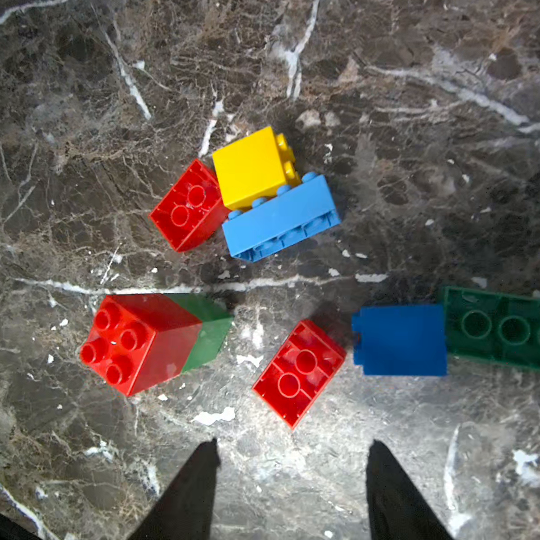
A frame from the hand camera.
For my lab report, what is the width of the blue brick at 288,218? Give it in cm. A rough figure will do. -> 3 cm
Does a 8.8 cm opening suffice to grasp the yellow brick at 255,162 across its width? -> yes
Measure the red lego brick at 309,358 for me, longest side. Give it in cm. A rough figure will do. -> 5 cm
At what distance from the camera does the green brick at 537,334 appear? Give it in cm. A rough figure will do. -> 14 cm
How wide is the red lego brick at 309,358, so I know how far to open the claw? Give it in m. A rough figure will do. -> 0.03 m
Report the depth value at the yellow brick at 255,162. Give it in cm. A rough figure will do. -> 17 cm
